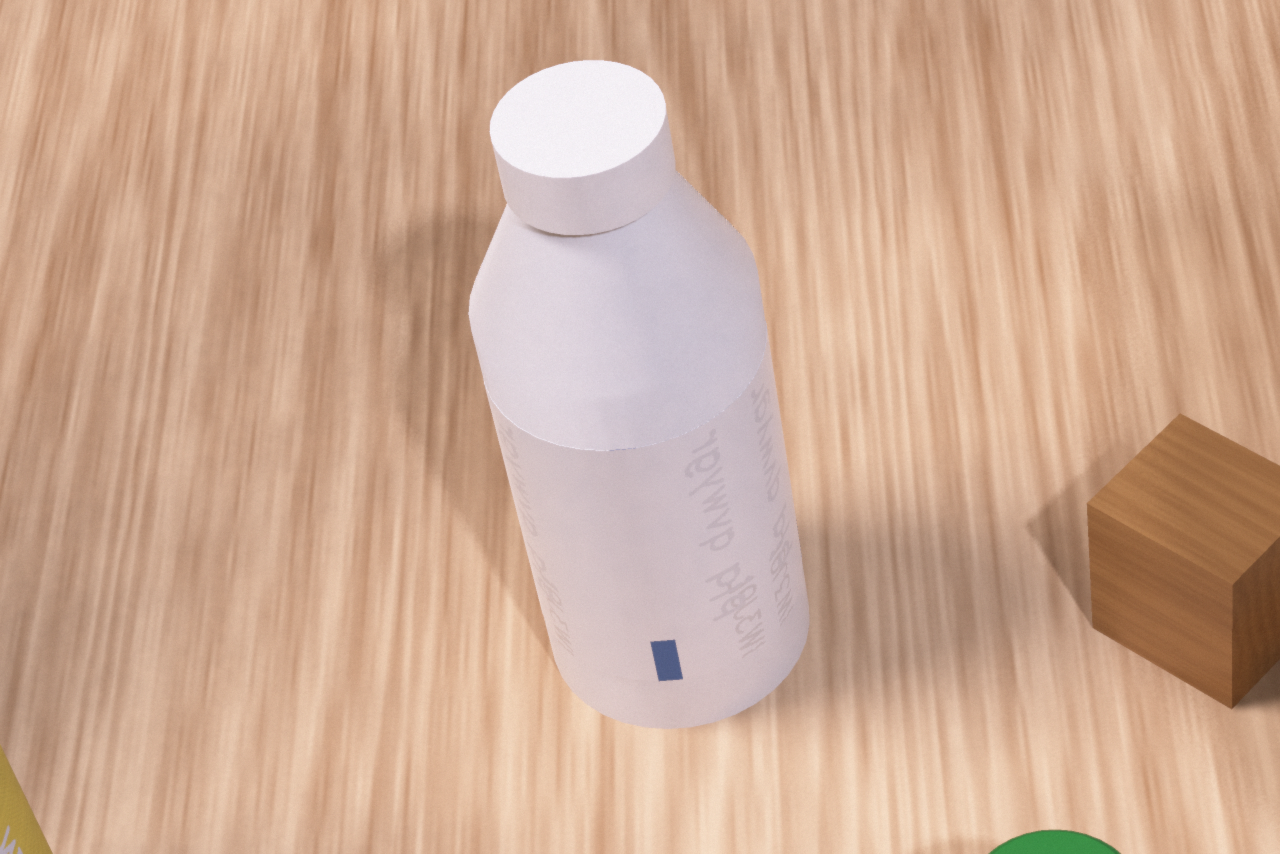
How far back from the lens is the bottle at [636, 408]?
51.5 centimetres
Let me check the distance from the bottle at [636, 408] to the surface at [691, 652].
6.7 centimetres
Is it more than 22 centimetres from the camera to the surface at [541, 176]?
Yes
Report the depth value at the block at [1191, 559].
54.3 centimetres
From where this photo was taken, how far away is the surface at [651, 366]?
51.1 centimetres
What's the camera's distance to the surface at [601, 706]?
58.2 centimetres
